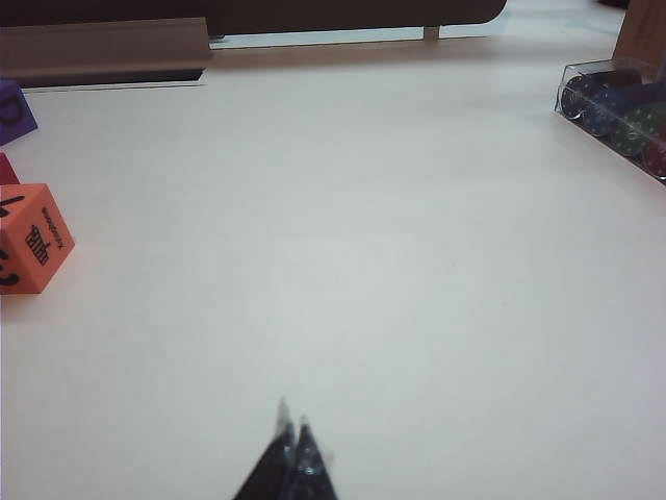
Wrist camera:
how far till the fingertips are even with the orange cube at x=32, y=238
Answer in centimeters.

~18.9 cm

Is the orange cube at x=32, y=238 on the gripper's right or left side?

left

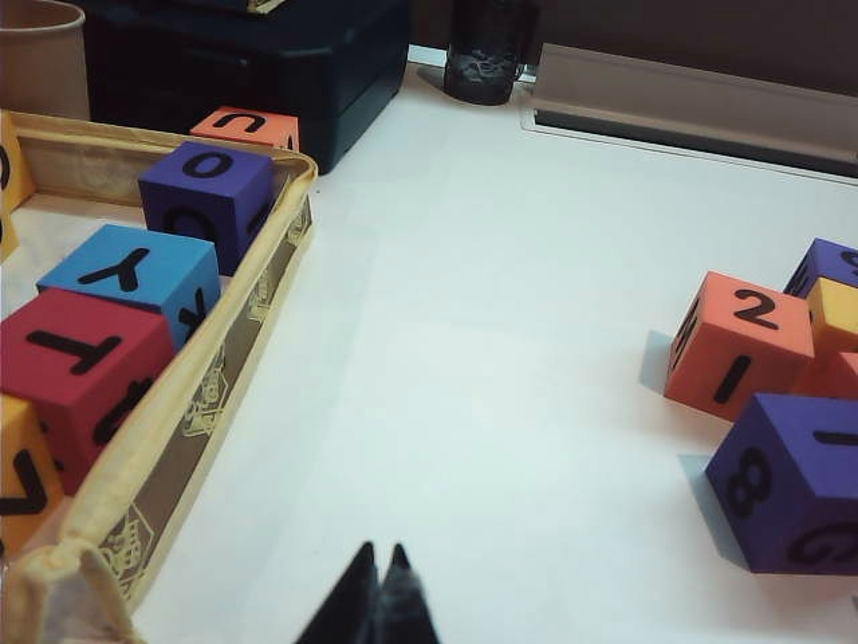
how far till the fingertips are even with the purple cube at x=791, y=480
Answer in centimeters.

~10.1 cm

Is the purple cube at x=791, y=480 on the gripper's right or left side?

right

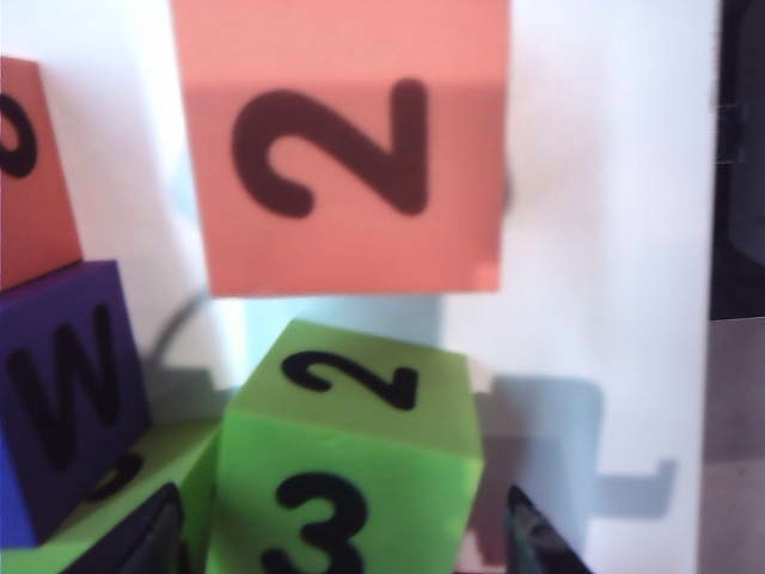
how far till the fingertips are even with the lime-green cube at x=347, y=459
Answer in centimeters.

~0.9 cm

